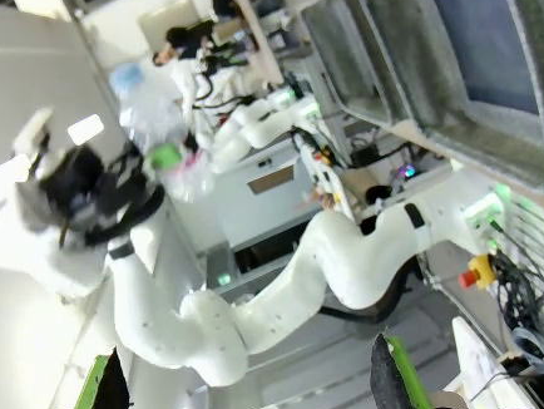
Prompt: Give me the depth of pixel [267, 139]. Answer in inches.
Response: about 91.4 inches

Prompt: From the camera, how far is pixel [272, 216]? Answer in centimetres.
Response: about 488.8 centimetres

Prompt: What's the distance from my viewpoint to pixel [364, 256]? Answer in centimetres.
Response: about 82.9 centimetres

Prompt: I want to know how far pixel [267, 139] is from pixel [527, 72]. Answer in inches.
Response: about 76.8 inches

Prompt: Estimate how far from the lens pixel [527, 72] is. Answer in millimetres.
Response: about 401 millimetres

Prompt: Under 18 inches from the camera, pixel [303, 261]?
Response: no

